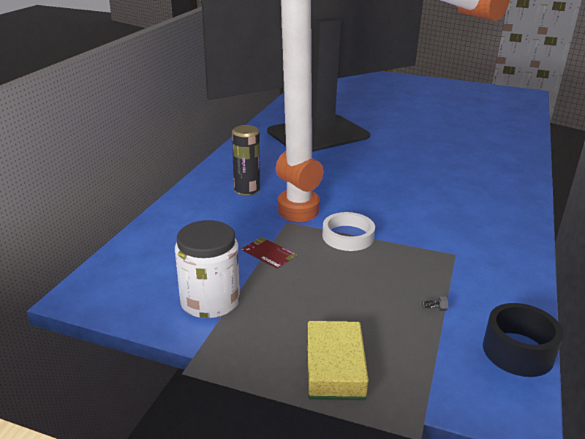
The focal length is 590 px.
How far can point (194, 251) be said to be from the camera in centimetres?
80.3

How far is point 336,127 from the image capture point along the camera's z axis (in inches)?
58.56

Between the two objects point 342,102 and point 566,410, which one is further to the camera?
point 342,102

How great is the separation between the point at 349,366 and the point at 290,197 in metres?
0.432

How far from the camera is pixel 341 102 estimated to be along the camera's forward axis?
1.676 m

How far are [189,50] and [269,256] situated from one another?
2.280ft

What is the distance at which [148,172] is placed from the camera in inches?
54.63

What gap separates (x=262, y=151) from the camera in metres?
1.381

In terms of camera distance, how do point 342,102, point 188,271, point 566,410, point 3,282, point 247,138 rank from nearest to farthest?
1. point 188,271
2. point 3,282
3. point 247,138
4. point 566,410
5. point 342,102

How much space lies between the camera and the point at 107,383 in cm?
138.9

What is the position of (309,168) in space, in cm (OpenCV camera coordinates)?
(3.1, -9.1, 105.7)

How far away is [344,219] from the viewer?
108.9 cm

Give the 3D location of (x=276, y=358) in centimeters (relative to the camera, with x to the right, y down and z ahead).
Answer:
(-2.1, 18.7, 79.5)

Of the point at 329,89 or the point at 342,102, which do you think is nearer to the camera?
the point at 329,89

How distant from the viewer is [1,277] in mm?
1005

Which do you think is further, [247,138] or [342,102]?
[342,102]

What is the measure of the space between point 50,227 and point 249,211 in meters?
0.371

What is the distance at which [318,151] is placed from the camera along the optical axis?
1.386 metres

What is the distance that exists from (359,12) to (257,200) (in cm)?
53.3

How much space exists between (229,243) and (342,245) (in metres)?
0.266

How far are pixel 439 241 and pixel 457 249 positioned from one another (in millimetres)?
37

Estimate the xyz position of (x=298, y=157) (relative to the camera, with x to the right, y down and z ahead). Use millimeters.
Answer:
(11, -110, 1050)

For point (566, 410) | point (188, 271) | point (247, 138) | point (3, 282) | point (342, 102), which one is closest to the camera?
point (188, 271)
